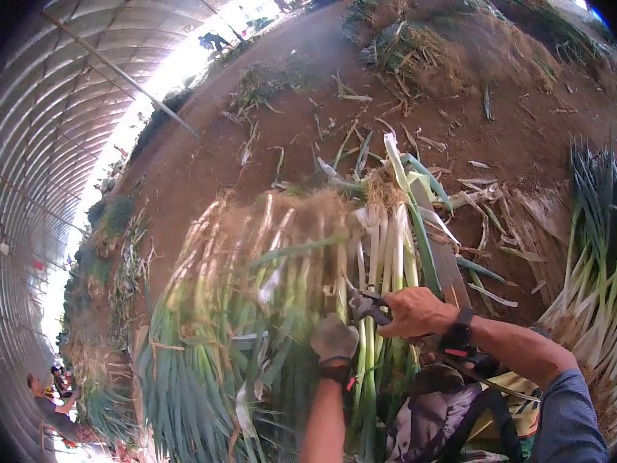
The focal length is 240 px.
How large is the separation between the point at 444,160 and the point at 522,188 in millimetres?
363

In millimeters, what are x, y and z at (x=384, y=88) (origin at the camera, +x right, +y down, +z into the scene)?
(464, -911, 1248)

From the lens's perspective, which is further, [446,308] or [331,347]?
[331,347]

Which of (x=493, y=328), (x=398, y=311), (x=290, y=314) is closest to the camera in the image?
(x=493, y=328)

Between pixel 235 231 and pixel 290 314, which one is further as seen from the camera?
pixel 235 231

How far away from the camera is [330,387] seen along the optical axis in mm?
367

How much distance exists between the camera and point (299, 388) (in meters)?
0.46

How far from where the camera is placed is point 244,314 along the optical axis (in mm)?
637

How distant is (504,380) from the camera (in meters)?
0.22

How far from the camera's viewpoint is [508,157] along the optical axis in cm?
70.0

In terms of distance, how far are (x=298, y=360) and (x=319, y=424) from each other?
20.1 cm

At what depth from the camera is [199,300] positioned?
644mm

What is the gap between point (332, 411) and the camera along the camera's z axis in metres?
0.33

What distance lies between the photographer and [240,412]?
462 millimetres

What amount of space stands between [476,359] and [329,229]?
509 mm

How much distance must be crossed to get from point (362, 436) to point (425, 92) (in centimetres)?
150.4

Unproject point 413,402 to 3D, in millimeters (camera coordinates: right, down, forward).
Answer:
(176, 289, 295)

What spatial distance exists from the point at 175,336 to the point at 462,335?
0.73 meters

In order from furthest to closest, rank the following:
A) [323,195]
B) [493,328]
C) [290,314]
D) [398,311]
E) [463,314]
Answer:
[323,195] > [290,314] > [398,311] > [463,314] > [493,328]

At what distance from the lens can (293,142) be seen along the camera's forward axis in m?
1.41

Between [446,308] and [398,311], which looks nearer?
[446,308]

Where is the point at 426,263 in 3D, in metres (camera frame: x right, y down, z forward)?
(0.276, 0.072, 0.505)

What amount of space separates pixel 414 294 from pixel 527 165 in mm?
861
